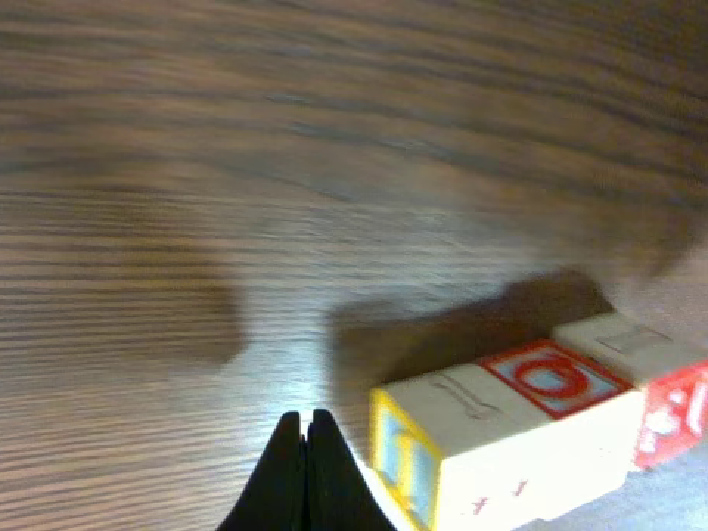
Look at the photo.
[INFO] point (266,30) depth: 9 cm.
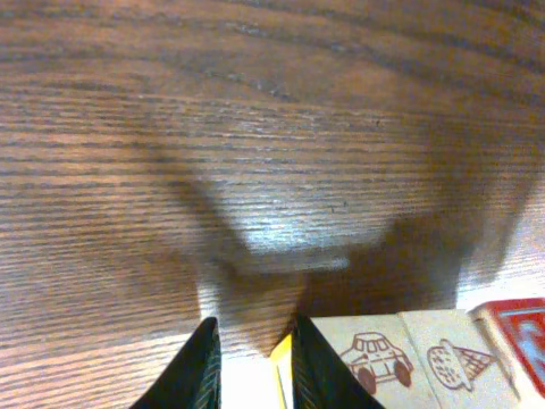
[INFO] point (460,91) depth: 11 cm.
